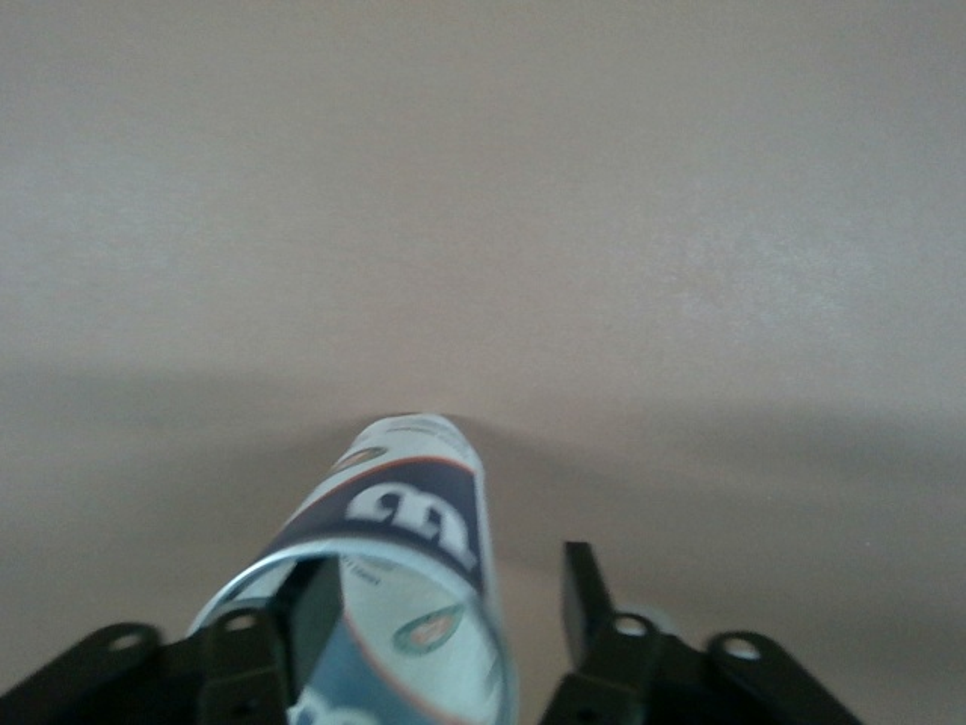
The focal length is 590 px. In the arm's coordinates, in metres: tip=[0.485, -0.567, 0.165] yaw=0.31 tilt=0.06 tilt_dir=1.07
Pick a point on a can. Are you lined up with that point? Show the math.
Can: pixel (402, 506)
Where the gripper would land: (457, 462)
Error right in the image ~ -0.013 m
Error up in the image ~ 0.025 m (as if seen from straight overhead; perspective puts the point's pixel below the landing spot)
Image right, in the arm's axes = (cos(yaw), sin(yaw)) = (cos(0.31), sin(0.31)) = (0.952, 0.305)
Image up, in the arm's axes = (-sin(yaw), cos(yaw)) = (-0.305, 0.952)
Move = error right * image right + error up * image up = -0.013 * (0.952, 0.305) + 0.025 * (-0.305, 0.952) = (-0.020, 0.020) m
Goal = tip + move = (0.485, -0.567) + (-0.020, 0.020) = (0.465, -0.547) m
Length of the move = sqrt((-0.020)**2 + 0.020**2) = 0.028 m
Lined up (within 0.02 m)? 0.028 >= 0.02, so no
